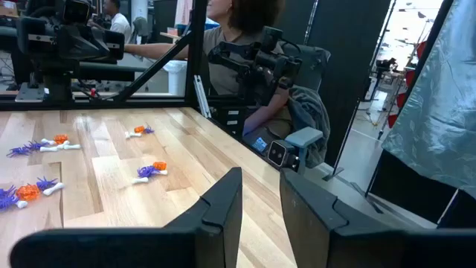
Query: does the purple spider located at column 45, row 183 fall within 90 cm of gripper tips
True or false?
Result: true
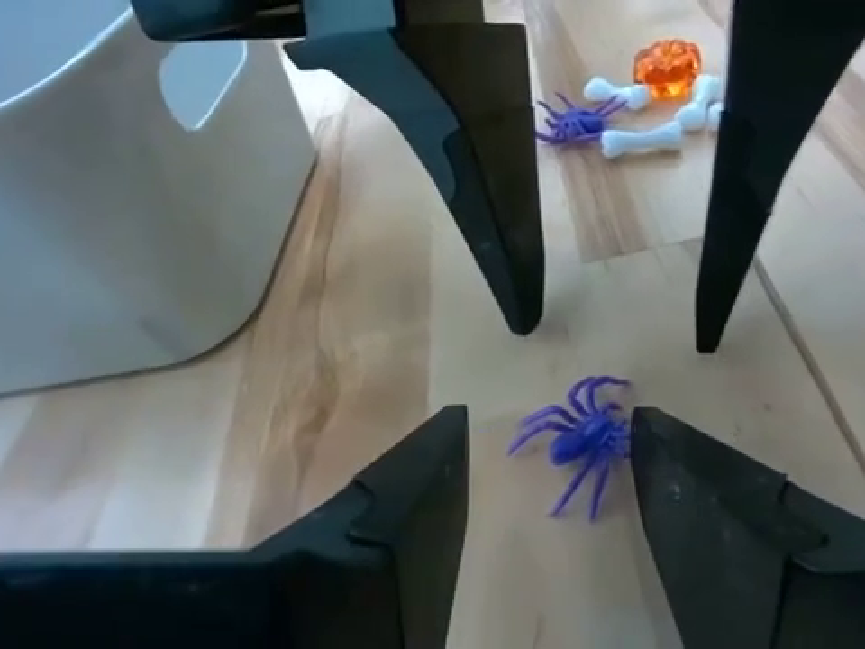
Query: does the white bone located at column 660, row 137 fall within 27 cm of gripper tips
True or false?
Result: true
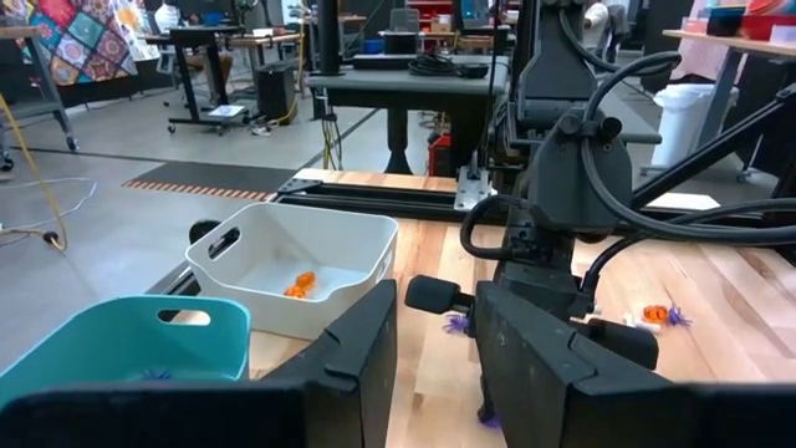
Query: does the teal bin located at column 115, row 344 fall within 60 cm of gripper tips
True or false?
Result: true
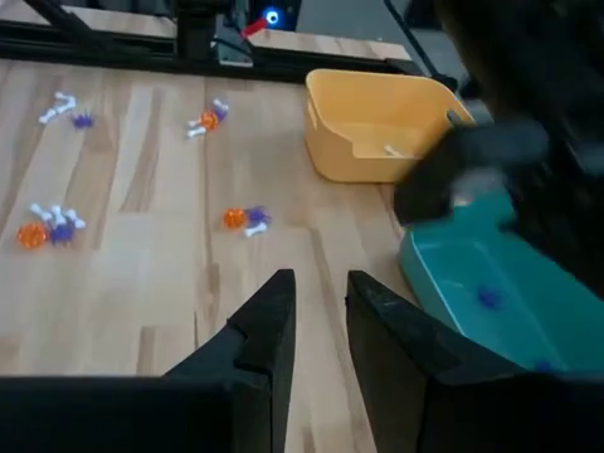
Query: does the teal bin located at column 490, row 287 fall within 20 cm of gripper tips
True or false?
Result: false
